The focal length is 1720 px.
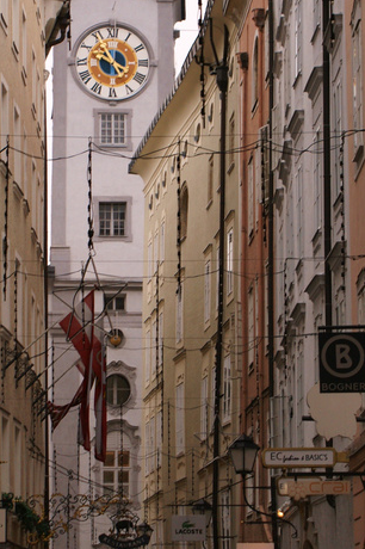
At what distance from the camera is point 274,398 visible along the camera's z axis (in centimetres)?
3655

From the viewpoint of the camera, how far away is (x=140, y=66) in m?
75.4

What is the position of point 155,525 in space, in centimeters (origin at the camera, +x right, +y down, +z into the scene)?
(-99, 922, 6424)

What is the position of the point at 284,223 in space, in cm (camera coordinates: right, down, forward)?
(212, -105, 3581)

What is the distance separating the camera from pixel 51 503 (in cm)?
6282

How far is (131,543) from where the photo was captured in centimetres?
5293

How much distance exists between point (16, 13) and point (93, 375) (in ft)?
31.2

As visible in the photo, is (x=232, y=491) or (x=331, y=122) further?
(x=232, y=491)

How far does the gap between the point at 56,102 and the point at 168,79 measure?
505cm

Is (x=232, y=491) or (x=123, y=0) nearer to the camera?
(x=232, y=491)

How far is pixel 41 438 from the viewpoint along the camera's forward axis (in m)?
51.8

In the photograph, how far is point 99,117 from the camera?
249 ft

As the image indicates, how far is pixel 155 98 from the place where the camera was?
7556 cm

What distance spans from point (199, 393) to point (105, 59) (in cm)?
2521

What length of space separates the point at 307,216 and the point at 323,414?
9.45 metres

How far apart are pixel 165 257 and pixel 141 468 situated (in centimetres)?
1203

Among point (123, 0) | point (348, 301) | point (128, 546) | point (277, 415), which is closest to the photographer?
point (348, 301)

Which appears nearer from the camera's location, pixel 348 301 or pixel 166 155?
pixel 348 301

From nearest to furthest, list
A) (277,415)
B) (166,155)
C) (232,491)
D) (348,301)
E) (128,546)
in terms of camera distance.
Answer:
(348,301), (277,415), (232,491), (128,546), (166,155)

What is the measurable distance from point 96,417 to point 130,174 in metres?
34.2

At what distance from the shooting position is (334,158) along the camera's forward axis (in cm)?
2671

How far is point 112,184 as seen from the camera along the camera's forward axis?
253 ft

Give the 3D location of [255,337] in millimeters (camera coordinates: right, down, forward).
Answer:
(1764, 1499, 41664)
